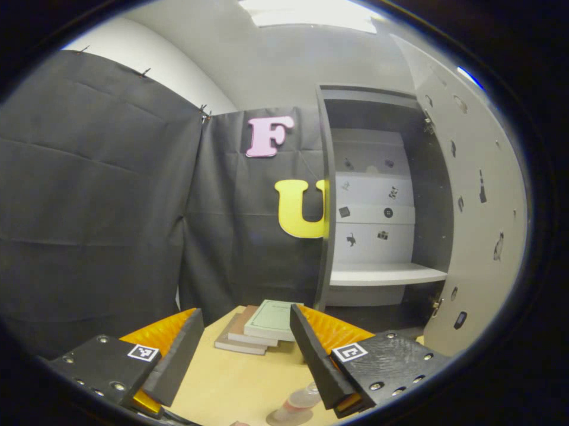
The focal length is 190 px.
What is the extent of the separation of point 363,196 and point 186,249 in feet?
3.137

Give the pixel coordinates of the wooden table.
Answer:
(230, 384)

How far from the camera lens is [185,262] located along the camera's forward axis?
942 millimetres

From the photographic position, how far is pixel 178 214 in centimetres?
94.0

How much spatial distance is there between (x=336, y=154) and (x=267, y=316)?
778mm

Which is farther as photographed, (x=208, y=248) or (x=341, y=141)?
(x=208, y=248)

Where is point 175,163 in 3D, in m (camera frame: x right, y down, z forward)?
(-0.611, -0.335, 0.916)

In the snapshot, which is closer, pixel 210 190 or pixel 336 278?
pixel 336 278

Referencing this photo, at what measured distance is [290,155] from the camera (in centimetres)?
103.1

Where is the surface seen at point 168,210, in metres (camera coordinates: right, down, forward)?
(-0.610, -0.018, 0.870)

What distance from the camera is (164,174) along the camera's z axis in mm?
839

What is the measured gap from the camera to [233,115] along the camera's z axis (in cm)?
113.5

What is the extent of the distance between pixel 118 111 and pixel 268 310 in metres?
1.199

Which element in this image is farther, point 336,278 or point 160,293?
point 160,293

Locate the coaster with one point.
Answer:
(290,416)

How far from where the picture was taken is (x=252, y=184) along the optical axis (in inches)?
39.96

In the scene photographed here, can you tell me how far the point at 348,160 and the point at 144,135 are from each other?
98.5 cm

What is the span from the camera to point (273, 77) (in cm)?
174.1

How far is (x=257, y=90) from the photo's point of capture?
6.630 ft
